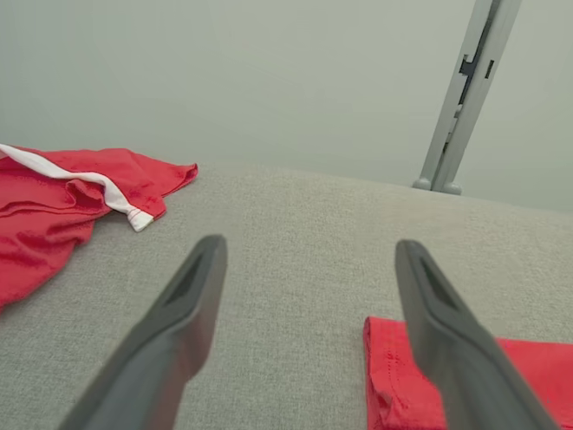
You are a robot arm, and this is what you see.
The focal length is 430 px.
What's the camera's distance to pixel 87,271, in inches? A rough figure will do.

12 inches

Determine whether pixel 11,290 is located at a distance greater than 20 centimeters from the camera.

yes

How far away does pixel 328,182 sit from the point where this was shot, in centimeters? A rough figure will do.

51 centimeters

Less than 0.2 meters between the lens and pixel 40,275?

no

